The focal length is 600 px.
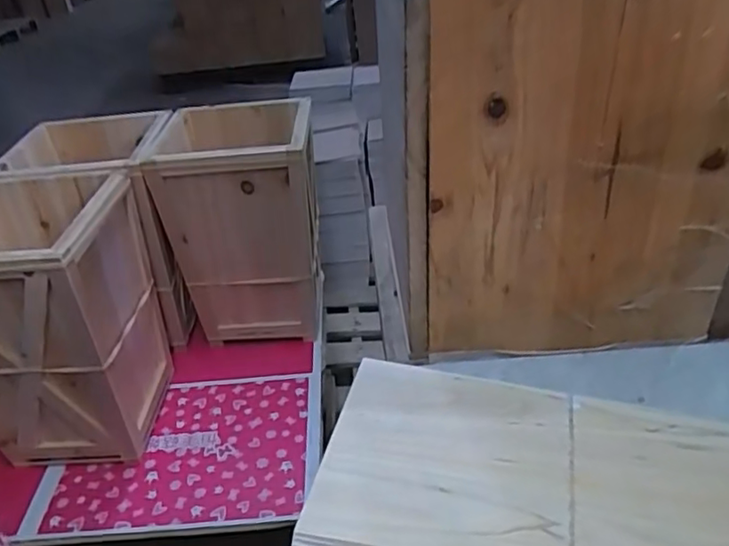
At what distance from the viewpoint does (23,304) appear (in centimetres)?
71.6

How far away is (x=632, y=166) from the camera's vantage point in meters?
0.53

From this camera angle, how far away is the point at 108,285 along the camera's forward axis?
0.90 metres

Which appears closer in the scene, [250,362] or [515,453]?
[515,453]

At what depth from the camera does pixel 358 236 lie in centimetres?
174.0

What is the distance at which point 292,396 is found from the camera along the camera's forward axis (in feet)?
3.28

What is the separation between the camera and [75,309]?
71.8 centimetres

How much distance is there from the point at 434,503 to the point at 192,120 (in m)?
0.83

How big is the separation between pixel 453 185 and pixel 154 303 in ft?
2.14

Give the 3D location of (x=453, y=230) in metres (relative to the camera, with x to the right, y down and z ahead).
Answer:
(0.082, -0.039, 0.563)

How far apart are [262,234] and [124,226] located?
215mm

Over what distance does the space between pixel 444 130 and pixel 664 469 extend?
327mm

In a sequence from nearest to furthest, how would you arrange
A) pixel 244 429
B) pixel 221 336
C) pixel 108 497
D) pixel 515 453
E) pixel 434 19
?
pixel 434 19, pixel 515 453, pixel 108 497, pixel 244 429, pixel 221 336

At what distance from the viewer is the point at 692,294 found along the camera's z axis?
608 mm

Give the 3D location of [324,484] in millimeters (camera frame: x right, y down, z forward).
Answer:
(-33, 174, 492)

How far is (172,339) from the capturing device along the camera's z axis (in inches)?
43.06

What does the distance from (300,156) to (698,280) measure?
0.55 m

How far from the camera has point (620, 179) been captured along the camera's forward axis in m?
0.54

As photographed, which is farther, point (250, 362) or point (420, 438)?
point (250, 362)

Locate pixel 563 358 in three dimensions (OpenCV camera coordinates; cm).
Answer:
(20.6, 8.9, 63.4)

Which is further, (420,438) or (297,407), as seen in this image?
(297,407)

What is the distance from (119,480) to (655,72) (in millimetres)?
844

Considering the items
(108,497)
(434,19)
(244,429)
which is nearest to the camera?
(434,19)
